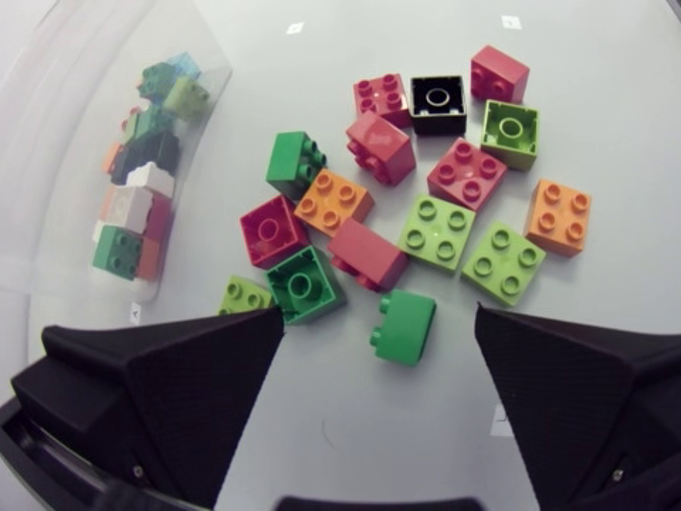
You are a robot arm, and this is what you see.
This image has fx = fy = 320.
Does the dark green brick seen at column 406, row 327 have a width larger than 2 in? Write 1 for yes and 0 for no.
0

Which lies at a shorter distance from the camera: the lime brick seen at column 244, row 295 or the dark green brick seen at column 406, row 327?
That's the dark green brick.

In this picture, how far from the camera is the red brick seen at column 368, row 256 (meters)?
Estimated at 0.148 m.

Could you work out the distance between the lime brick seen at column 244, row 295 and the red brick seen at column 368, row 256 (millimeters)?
The distance is about 78 mm.

